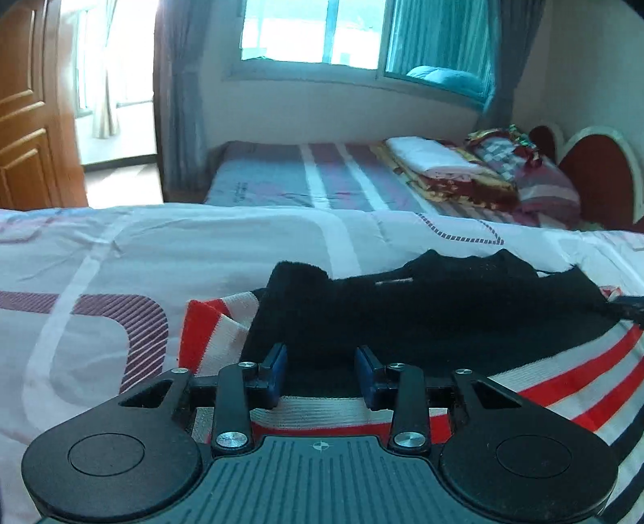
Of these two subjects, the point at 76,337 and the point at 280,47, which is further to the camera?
the point at 280,47

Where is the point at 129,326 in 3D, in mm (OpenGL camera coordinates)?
(-123, -39, -163)

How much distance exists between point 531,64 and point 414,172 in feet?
4.775

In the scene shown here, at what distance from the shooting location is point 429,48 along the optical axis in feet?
8.163

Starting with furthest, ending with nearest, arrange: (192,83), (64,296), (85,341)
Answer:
(192,83) → (64,296) → (85,341)

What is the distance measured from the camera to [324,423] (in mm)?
113

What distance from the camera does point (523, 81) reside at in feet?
4.718

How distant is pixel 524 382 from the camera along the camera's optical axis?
139 mm

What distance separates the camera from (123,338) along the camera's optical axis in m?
0.155

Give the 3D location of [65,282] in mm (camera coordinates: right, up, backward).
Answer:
(-212, -13, -184)

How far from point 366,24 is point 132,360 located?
6.337 ft

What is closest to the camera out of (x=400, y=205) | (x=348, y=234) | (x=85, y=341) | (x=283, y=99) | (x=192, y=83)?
(x=85, y=341)

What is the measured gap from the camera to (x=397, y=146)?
1.335 meters

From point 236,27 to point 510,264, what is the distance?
1.711 meters

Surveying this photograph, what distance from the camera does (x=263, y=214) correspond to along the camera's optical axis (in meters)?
0.288

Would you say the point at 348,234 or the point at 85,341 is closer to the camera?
the point at 85,341

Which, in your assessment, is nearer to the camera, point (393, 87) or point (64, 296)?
point (64, 296)

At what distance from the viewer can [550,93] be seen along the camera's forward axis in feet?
4.633

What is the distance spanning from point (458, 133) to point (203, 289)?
6.571 ft

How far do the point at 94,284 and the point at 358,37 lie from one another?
1852mm

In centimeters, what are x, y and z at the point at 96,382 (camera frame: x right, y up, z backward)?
(-12.7, -6.5, -12.5)

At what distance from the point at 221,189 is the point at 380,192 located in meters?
0.571

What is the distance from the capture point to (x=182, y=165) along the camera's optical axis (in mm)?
1401
